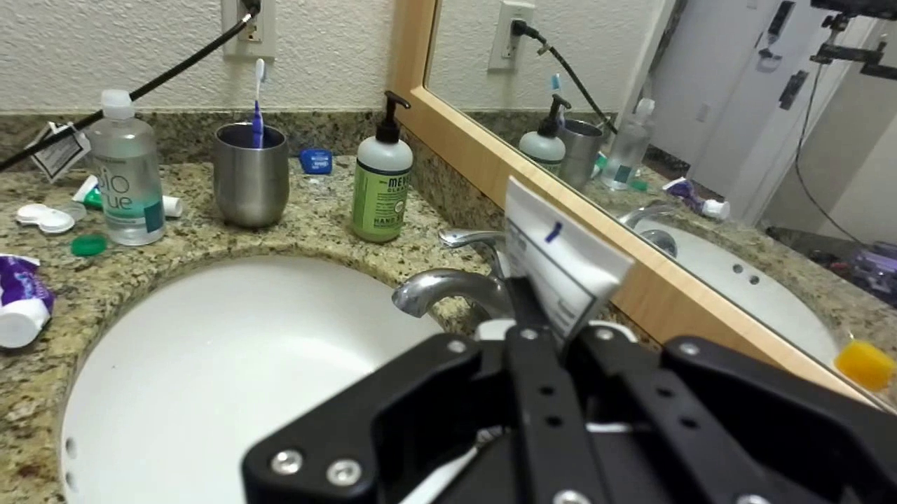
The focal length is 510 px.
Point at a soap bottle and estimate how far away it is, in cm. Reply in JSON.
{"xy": [384, 159], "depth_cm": 60.2}
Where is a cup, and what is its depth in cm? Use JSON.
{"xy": [250, 173], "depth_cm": 58.8}
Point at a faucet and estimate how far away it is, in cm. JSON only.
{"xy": [437, 284], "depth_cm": 48.0}
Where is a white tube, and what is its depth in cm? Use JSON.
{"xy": [574, 268], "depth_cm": 13.6}
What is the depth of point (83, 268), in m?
0.517
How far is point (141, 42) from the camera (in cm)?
66.2
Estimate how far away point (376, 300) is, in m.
0.611
